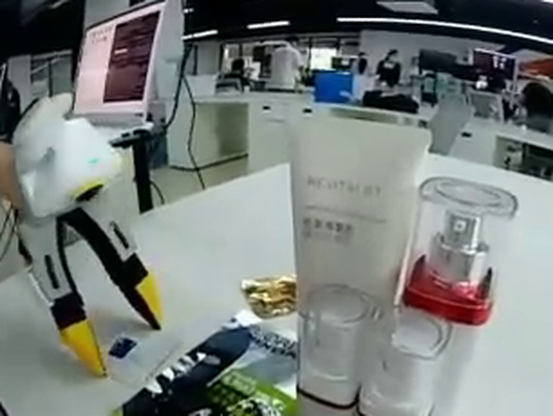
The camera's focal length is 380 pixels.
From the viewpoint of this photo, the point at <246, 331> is 31 centimetres away.
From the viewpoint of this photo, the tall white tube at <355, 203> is 15 centimetres away.
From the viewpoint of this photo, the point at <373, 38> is 509 centimetres away.
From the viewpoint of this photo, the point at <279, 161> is 306 centimetres away.
